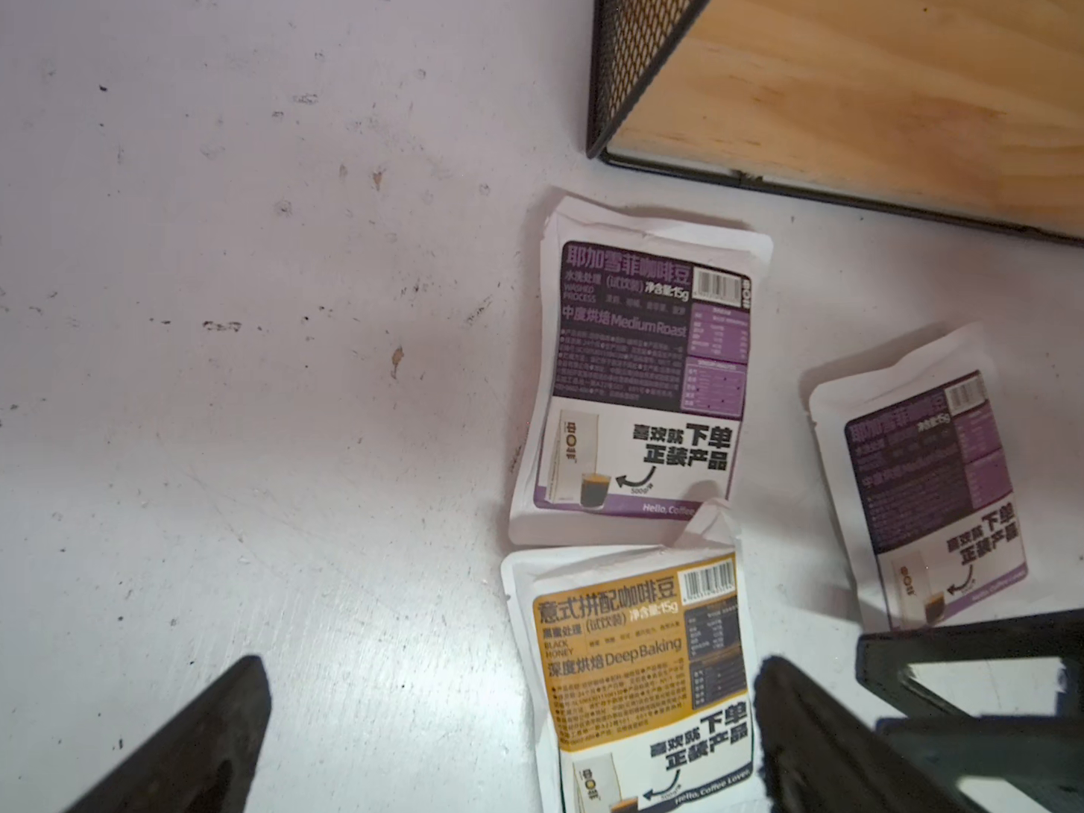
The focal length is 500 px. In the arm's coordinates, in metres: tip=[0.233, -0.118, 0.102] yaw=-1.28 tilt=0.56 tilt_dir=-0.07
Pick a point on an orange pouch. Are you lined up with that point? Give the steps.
Orange pouch: pixel (640, 682)
Spot straight below the gripper: (453, 561)
Gap right in the image ~ 0.067 m
Gap up in the image ~ -0.041 m
Image right, in the arm's axes = (cos(yaw), sin(yaw)) = (cos(-1.28), sin(-1.28)) = (0.287, -0.958)
Image up, in the arm's axes = (-sin(yaw), cos(yaw)) = (0.958, 0.287)
Move = gap right * image right + gap up * image up = 0.067 * (0.287, -0.958) + (-0.041) * (0.958, 0.287) = (-0.020, -0.076) m
Target = tip + move = (0.233, -0.118) + (-0.020, -0.076) = (0.213, -0.194) m
Length of the move = sqrt((-0.020)**2 + (-0.076)**2) = 0.079 m
Lined up (within 0.02 m)? 0.079 >= 0.02, so no
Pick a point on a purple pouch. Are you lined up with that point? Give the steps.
Purple pouch: pixel (643, 374)
Spot straight below the gripper: (453, 561)
Gap right in the image ~ 0.070 m
Gap up in the image ~ 0.065 m
Image right, in the arm's axes = (cos(yaw), sin(yaw)) = (cos(-1.28), sin(-1.28)) = (0.287, -0.958)
Image up, in the arm's axes = (-sin(yaw), cos(yaw)) = (0.958, 0.287)
Move = gap right * image right + gap up * image up = 0.070 * (0.287, -0.958) + 0.065 * (0.958, 0.287) = (0.082, -0.048) m
Target = tip + move = (0.233, -0.118) + (0.082, -0.048) = (0.315, -0.166) m
Length of the move = sqrt(0.082**2 + (-0.048)**2) = 0.095 m
Lined up (within 0.02 m)? 0.095 >= 0.02, so no
